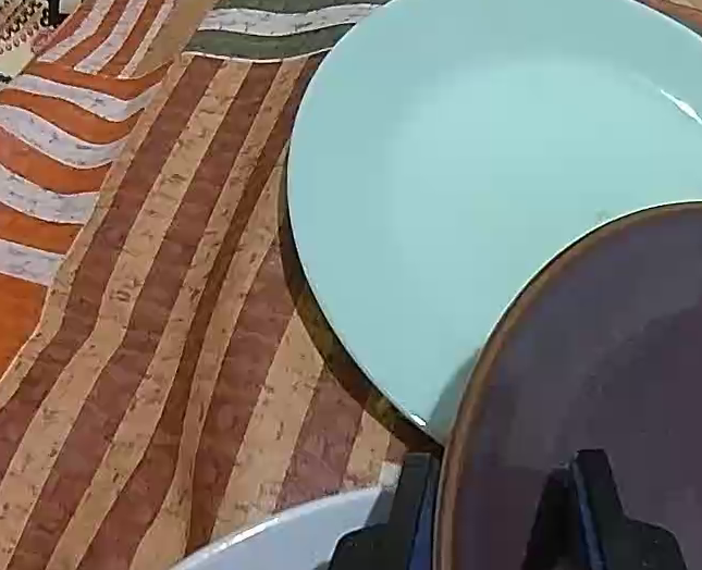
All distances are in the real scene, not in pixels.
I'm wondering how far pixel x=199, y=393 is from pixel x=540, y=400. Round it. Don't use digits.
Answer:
Eight centimetres.
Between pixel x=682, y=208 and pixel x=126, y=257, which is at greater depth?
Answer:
Pixel x=126, y=257.
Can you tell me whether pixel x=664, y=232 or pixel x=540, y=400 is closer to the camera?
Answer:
Pixel x=540, y=400.
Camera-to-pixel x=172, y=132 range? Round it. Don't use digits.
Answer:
Twenty-two centimetres.
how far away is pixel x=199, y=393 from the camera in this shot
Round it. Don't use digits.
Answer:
Sixteen centimetres.
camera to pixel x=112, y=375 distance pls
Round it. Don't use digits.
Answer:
Eighteen centimetres.
